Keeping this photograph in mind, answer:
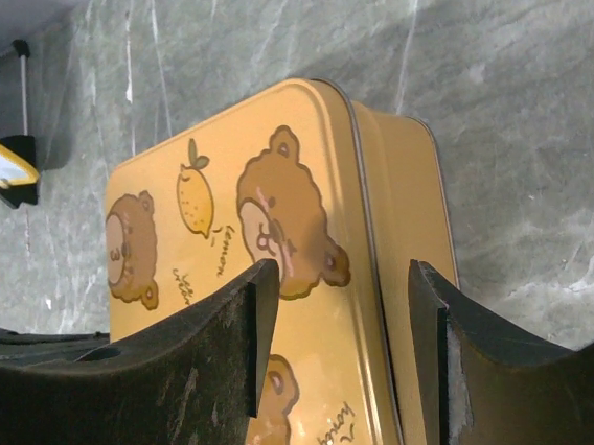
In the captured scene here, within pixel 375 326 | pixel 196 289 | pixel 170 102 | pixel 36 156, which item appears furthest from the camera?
pixel 36 156

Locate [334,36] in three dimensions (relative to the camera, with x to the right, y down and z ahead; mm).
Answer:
(19, -96, 231)

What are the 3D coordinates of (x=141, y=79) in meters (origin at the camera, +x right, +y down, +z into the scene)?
(-0.115, -0.107, 0.357)

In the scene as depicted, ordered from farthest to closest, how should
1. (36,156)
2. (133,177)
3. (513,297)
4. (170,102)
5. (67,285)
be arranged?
1. (36,156)
2. (67,285)
3. (170,102)
4. (133,177)
5. (513,297)

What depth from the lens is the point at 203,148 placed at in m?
0.202

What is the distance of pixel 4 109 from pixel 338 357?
54.6 centimetres

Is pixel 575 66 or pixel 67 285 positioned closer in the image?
pixel 575 66

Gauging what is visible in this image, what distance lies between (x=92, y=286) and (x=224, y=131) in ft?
0.975

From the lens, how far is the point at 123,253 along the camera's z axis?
264 mm

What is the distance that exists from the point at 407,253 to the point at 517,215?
5.0 cm

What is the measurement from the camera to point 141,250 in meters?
0.250

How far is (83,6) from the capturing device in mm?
415

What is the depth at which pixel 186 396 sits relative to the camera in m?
0.075

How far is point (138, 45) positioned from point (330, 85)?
252 mm

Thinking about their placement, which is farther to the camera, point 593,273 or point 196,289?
point 196,289

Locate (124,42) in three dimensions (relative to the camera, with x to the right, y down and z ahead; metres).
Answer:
(-0.132, -0.140, 0.370)

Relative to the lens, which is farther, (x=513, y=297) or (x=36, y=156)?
(x=36, y=156)

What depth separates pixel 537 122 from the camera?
0.166m

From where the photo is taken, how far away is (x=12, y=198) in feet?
1.594

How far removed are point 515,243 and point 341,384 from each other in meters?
0.089

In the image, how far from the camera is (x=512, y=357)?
0.212 feet

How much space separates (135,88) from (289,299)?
10.36 inches

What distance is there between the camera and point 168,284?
0.233 m
